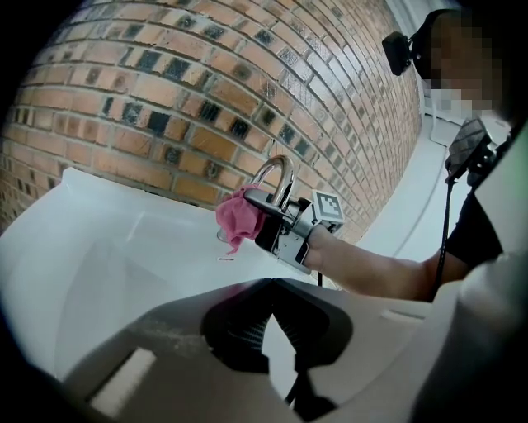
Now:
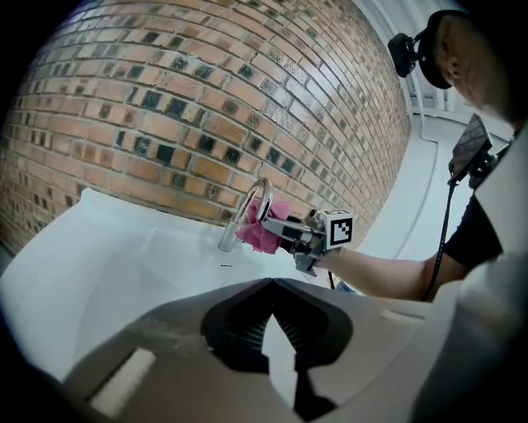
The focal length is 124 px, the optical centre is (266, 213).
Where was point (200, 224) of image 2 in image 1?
[196, 209]
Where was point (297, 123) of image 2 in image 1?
[316, 101]
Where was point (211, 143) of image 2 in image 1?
[215, 111]
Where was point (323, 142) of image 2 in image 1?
[341, 127]
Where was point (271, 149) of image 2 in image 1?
[286, 126]
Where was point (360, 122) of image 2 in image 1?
[377, 113]
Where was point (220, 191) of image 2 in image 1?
[222, 170]
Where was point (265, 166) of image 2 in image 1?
[276, 145]
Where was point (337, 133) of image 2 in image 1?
[354, 119]
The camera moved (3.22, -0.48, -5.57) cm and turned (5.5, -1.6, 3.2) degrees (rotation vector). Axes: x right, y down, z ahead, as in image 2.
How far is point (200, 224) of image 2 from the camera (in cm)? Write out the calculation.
Match in image 1: (196, 209)
Lens distortion: small
Corrected for the turn = (196, 209) rotated by (-5.5, 1.6, -3.2) degrees = (201, 225)
Parallax in x = 201 - 200 = 1 px, too small to triangulate
Depth: about 38.2 cm
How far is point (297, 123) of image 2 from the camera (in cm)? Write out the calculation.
Match in image 1: (316, 101)
Lens distortion: too large to triangulate
Depth: about 36.1 cm
